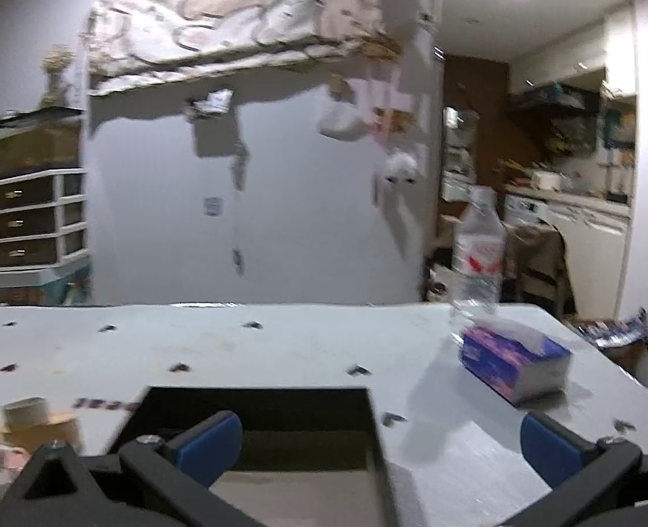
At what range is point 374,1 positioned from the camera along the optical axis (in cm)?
110.7

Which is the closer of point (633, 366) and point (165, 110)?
point (165, 110)

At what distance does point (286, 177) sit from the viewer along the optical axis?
50.88 inches

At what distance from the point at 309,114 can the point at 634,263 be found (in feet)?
5.004

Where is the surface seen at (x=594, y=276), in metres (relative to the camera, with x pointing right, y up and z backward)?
(1.381, -0.042, -1.915)

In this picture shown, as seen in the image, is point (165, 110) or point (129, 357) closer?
point (129, 357)

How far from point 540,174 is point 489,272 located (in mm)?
2472

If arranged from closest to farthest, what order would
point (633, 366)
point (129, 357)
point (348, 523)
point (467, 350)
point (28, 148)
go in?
1. point (348, 523)
2. point (467, 350)
3. point (129, 357)
4. point (28, 148)
5. point (633, 366)

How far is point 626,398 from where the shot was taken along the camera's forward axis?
0.407 meters

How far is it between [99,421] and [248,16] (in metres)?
1.185

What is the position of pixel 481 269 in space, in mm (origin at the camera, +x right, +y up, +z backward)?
(213, -6, -562)

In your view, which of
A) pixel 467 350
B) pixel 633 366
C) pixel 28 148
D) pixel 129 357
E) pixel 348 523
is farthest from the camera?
pixel 633 366

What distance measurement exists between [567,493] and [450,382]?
1.492ft

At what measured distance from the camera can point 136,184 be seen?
51.42 inches

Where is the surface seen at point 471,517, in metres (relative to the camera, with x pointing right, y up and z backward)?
(0.106, -0.188, -0.269)

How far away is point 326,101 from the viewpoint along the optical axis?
123.3 cm

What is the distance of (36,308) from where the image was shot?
2.503 ft

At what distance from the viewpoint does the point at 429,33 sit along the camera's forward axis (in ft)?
3.847

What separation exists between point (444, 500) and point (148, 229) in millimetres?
1275

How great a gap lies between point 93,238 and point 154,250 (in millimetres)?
243

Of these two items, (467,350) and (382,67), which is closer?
(467,350)

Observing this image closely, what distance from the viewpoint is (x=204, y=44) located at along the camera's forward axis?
1.167 metres

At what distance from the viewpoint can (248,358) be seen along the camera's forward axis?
561mm
